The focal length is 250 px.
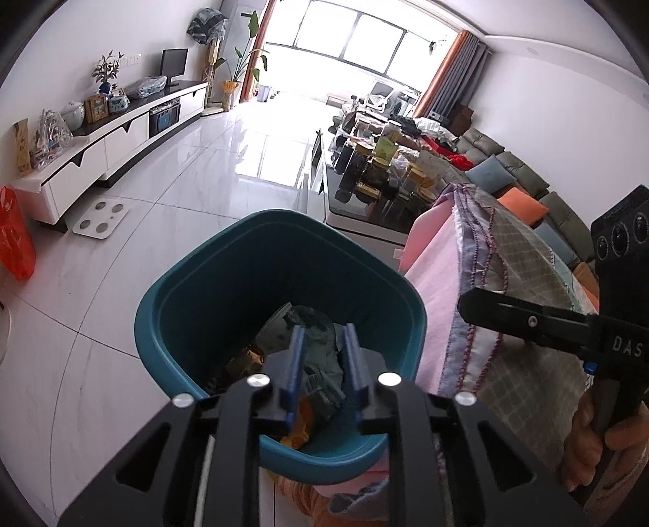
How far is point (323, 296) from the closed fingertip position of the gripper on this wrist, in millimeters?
135

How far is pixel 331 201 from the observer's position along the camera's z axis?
0.830 metres

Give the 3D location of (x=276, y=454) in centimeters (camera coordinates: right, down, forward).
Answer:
(-2.4, 9.0, 9.5)

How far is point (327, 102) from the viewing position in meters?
3.684

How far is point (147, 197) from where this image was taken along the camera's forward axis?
106.5 cm

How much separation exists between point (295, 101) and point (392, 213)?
3.583 meters

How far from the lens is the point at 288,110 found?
112.46 inches

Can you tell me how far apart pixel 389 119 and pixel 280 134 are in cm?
125.2

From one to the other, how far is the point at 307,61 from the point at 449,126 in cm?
263.8

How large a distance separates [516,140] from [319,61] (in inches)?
133.69

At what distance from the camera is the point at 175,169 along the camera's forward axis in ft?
4.269

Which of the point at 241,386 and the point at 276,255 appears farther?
the point at 276,255

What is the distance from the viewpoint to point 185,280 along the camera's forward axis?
0.172 meters

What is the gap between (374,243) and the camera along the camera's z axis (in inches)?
31.37

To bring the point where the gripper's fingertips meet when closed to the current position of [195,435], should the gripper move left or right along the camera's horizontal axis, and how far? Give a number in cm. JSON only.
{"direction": "left", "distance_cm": 3.8}

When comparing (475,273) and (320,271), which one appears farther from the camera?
(320,271)

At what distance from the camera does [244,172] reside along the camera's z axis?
1.508 meters

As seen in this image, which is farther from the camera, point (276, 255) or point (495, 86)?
point (495, 86)

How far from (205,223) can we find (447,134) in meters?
2.703

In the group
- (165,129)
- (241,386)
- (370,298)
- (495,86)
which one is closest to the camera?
(241,386)

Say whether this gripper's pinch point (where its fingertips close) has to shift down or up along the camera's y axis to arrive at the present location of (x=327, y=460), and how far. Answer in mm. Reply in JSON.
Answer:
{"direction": "down", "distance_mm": 63}

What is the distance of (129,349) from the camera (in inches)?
23.50

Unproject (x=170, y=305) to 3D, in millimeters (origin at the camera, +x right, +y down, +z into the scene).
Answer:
(-117, 27, 160)

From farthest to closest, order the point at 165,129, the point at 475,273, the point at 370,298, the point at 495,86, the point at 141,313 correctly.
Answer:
the point at 495,86 > the point at 165,129 > the point at 370,298 > the point at 475,273 > the point at 141,313

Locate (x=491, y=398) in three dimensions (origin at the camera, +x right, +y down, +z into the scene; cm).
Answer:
(8.9, 7.0, 10.0)

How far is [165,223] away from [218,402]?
3.982ft

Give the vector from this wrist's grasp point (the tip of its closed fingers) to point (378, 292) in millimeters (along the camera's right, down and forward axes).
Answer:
(49, -13, 100)
